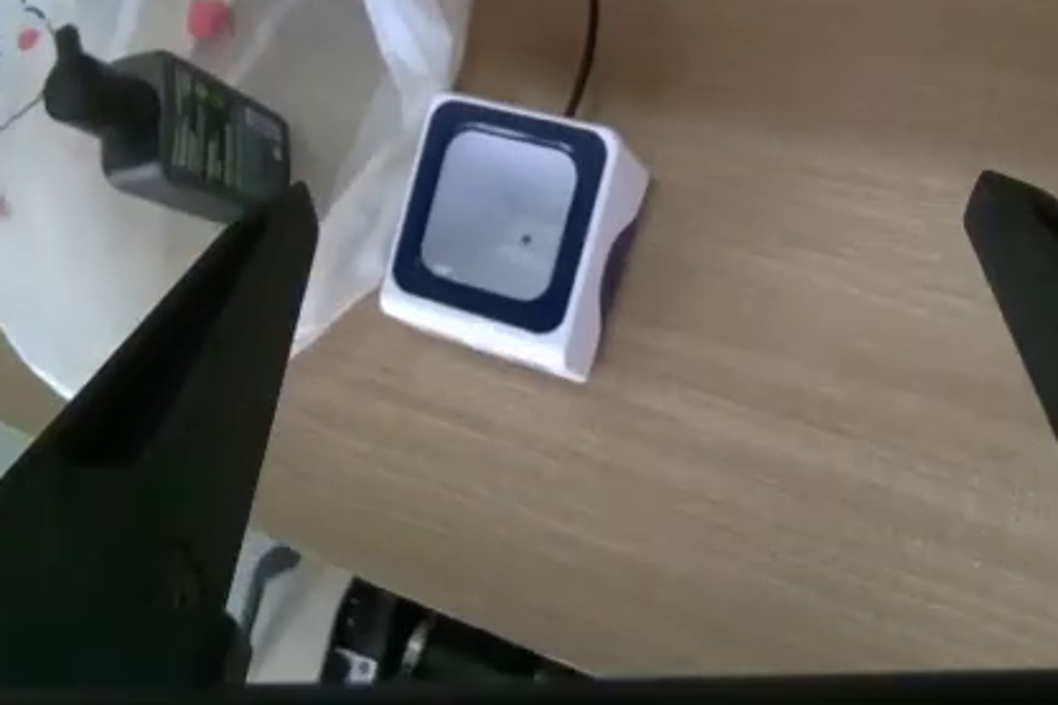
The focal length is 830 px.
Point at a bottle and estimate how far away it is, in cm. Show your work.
Location: (194, 141)
Endpoints: (46, 89), (289, 170)
Span in pixels = sqrt((289 - 46)^2 + (170 - 89)^2) = 256 px
True span: about 13.0 cm
Depth = focal length * true span / span in pixels = 830 * 13.0 / 256 = 42.1 cm
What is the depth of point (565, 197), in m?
0.356
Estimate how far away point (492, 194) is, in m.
0.365
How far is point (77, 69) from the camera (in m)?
0.346
